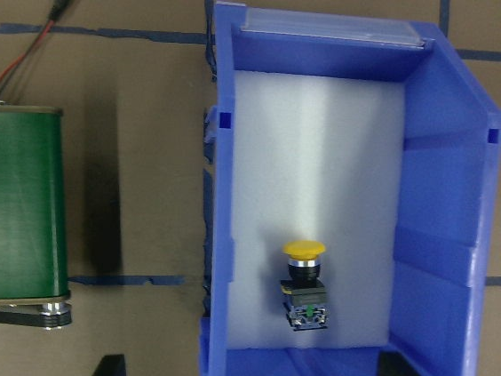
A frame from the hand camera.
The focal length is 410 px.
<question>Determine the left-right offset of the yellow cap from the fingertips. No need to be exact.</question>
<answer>Right by 6 centimetres.</answer>
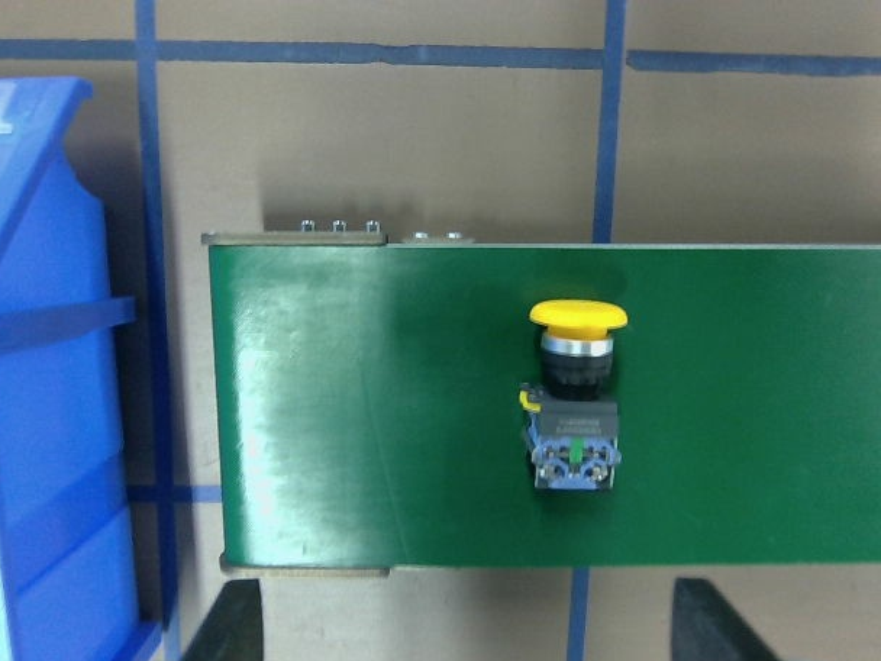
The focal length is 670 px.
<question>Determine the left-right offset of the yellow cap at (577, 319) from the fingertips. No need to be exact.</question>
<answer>Right by 6 centimetres.</answer>
